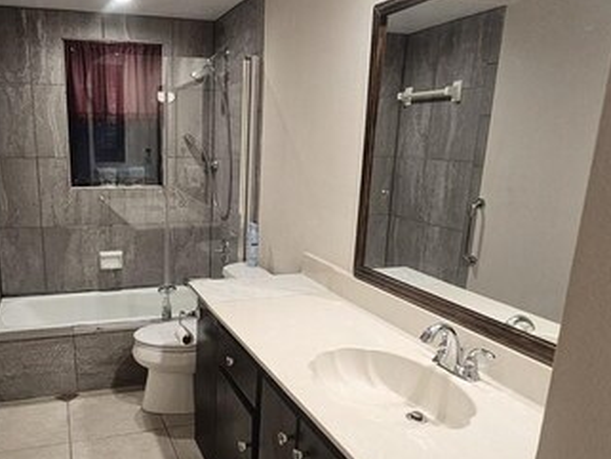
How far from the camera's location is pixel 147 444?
2.26 meters

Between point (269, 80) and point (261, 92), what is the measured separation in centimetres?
8

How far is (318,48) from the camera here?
7.36 ft

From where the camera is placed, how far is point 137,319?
2897 mm

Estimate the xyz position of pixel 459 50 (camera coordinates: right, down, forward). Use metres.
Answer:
(0.42, -0.51, 1.64)

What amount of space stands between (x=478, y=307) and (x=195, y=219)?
2.29 m

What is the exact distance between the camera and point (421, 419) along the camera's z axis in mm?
1408

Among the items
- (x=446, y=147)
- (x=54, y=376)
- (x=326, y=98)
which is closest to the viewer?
(x=446, y=147)

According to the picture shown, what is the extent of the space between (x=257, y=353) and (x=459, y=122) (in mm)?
895

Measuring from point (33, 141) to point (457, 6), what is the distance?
2572 millimetres

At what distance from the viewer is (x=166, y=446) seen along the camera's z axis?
226 cm

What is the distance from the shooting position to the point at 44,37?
9.82 ft

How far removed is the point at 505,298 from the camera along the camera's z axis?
58.6 inches

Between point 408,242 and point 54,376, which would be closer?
point 408,242

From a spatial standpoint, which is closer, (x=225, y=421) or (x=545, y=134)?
(x=545, y=134)

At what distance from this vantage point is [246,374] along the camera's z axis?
163 centimetres

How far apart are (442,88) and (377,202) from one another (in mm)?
439

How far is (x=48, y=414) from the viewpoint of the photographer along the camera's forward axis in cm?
242

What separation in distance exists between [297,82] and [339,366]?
1.36 metres

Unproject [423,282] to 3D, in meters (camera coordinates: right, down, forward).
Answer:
(0.36, 0.18, 1.76)

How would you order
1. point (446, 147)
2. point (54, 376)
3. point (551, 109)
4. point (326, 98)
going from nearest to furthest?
point (551, 109), point (446, 147), point (326, 98), point (54, 376)

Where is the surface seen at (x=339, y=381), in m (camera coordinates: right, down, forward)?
(0.09, 0.46, 1.55)

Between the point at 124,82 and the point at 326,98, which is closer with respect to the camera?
the point at 326,98
